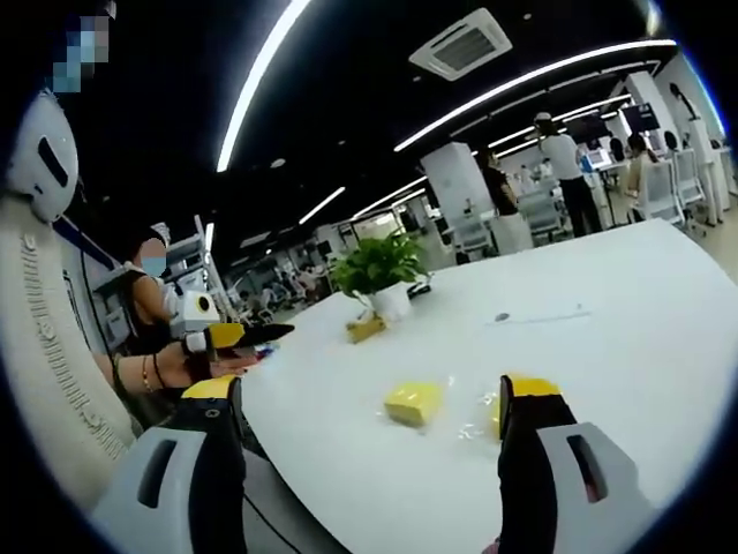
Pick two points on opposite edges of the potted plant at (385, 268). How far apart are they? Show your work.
Real span: about 27.1 cm
Opposite edges: (367, 296), (406, 236)
Apparent span = sqrt((406 - 367)^2 + (296 - 236)^2) = 72 px
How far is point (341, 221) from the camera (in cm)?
560.3
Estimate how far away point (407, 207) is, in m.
5.593
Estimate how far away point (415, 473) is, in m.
0.250
